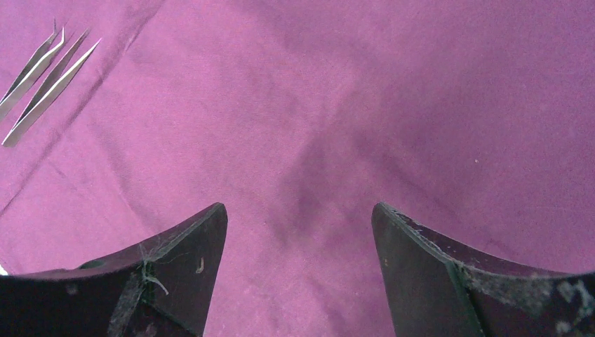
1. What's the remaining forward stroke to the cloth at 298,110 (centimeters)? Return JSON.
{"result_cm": 10.0}
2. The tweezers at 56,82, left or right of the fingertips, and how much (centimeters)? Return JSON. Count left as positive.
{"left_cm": 21.9}
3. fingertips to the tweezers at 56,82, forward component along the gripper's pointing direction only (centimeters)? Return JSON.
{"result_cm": 15.2}
